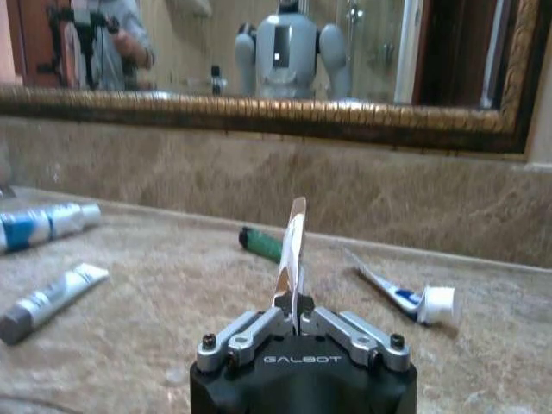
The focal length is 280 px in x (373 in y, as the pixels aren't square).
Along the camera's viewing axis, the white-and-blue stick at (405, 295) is 331mm out.
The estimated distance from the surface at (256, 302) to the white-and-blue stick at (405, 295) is 176mm.
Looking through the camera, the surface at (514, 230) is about 440mm away.
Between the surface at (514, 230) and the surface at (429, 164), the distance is 150mm.
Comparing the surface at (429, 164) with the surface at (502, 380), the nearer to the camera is the surface at (502, 380).
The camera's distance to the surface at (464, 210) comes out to 454mm.
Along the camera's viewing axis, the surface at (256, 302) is 326mm out.
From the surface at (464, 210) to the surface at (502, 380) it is 262mm.
